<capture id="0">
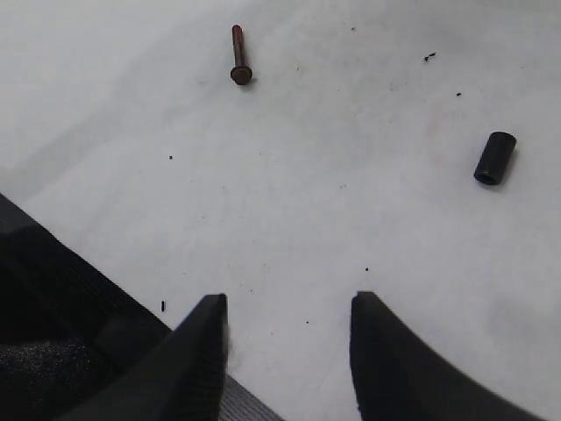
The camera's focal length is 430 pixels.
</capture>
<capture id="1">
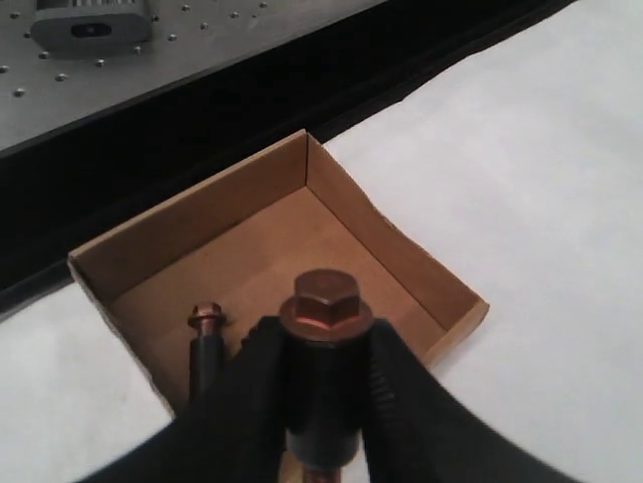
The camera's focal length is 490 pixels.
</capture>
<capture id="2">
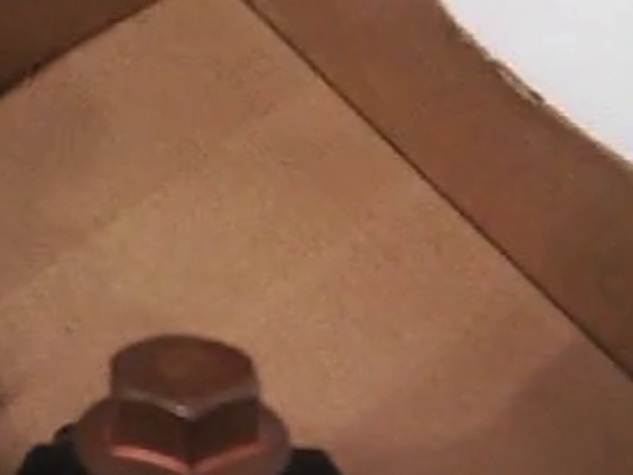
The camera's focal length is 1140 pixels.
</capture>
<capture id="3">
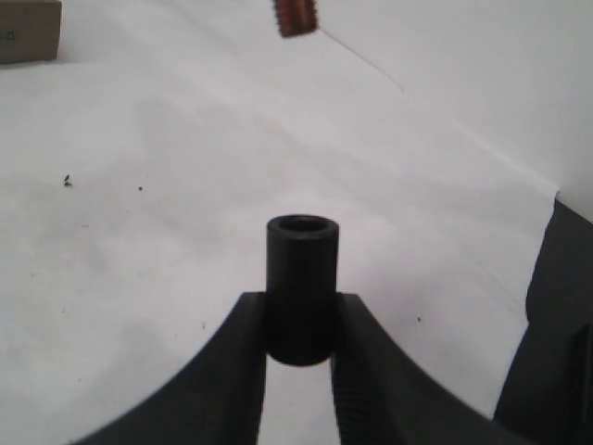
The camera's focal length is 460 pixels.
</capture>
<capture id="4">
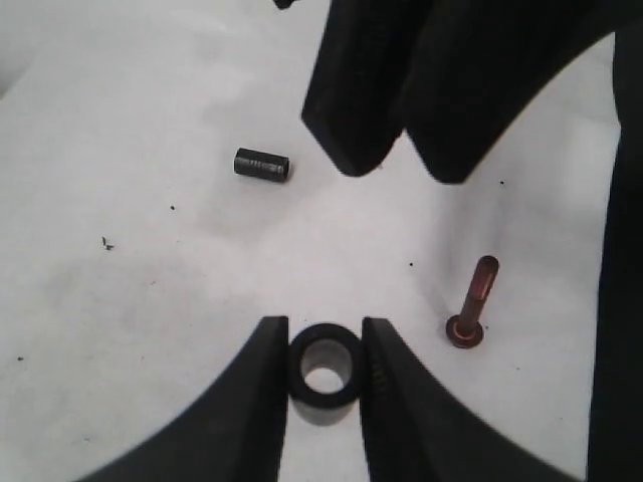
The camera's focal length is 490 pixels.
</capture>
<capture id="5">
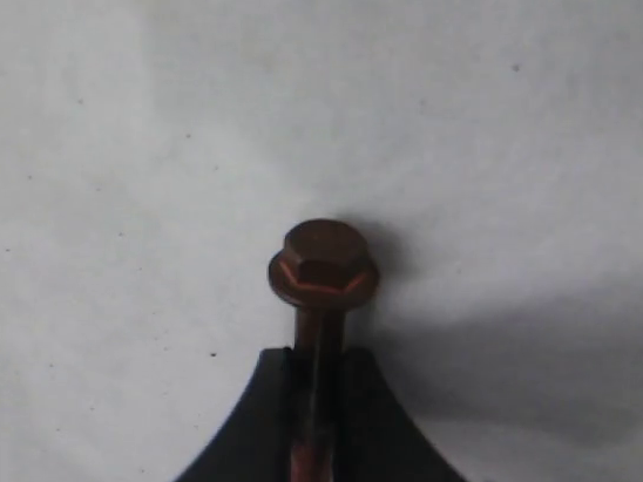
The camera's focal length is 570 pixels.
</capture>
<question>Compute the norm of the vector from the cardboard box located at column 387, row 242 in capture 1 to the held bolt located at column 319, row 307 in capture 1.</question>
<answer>Approximately 18.8 cm.</answer>
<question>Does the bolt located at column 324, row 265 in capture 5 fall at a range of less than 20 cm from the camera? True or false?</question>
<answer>True</answer>
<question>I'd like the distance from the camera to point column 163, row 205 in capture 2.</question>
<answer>About 21.6 cm from the camera.</answer>
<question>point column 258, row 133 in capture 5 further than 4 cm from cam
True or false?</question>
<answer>True</answer>
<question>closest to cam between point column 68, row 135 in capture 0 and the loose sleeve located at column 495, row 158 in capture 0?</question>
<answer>The loose sleeve located at column 495, row 158 in capture 0 is in front.</answer>
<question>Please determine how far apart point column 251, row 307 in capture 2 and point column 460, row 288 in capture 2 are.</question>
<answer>It's about 4.0 cm.</answer>
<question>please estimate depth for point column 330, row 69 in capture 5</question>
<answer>It's roughly 9.8 cm from the lens.</answer>
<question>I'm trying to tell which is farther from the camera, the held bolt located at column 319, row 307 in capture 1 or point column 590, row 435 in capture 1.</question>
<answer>The farther one is point column 590, row 435 in capture 1.</answer>
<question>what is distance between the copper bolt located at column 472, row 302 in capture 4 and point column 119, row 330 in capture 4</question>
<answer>I'd say 19.0 cm.</answer>
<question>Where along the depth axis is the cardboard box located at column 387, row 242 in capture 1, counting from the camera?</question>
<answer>I'd say 28.3 cm.</answer>
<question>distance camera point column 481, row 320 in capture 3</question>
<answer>Point column 481, row 320 in capture 3 sits about 34.3 cm away.</answer>
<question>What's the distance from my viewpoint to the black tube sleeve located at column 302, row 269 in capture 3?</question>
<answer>The depth is 10.6 cm.</answer>
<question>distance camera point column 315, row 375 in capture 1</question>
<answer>Around 10.0 cm.</answer>
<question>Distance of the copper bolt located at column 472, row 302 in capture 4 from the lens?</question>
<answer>Its depth is about 25.4 cm.</answer>
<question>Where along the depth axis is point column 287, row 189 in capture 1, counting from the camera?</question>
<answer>It's 31.8 cm away.</answer>
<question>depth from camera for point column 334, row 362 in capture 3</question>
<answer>About 10.9 cm from the camera.</answer>
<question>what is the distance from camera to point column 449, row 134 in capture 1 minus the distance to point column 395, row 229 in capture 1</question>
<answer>Roughly 10.3 cm.</answer>
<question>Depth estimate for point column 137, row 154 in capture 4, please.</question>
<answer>It's 32.9 cm away.</answer>
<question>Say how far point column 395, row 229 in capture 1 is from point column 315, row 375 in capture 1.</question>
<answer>My estimate is 17.4 cm.</answer>
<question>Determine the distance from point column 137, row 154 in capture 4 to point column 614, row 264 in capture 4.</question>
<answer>Just about 30.7 cm.</answer>
